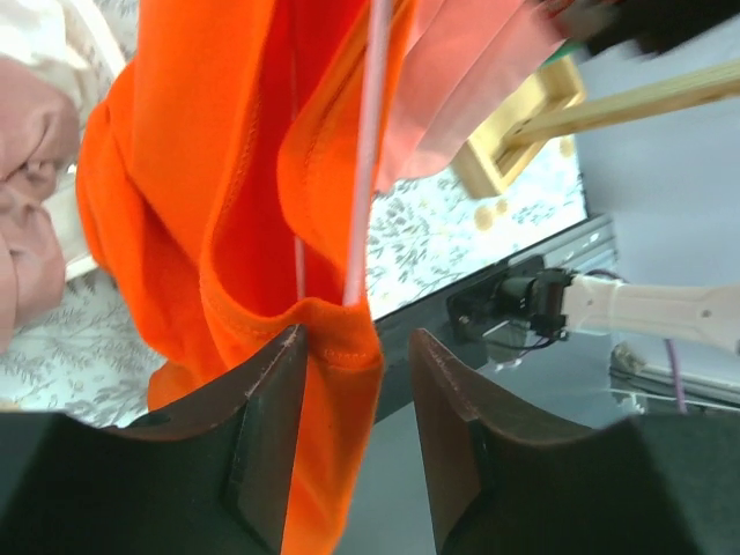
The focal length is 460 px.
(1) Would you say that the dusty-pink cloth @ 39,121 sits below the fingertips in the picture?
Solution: No.
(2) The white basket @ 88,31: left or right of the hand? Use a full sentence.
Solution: In this image, the white basket @ 88,31 sits on the gripper's left.
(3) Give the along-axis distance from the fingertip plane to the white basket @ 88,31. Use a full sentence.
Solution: Ignoring sideways offset, the white basket @ 88,31 is ahead of the fingertips along the gripper's pointing direction by 10.0 inches.
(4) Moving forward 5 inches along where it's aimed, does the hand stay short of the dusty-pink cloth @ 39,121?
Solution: yes
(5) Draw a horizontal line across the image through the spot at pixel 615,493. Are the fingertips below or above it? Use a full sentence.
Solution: The fingertips appear above the spot at pixel 615,493 in the image.
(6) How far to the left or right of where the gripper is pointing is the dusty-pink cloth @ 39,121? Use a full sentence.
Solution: With respect to the gripper tips, the lateral displacement of the dusty-pink cloth @ 39,121 is 9.3 inches left.
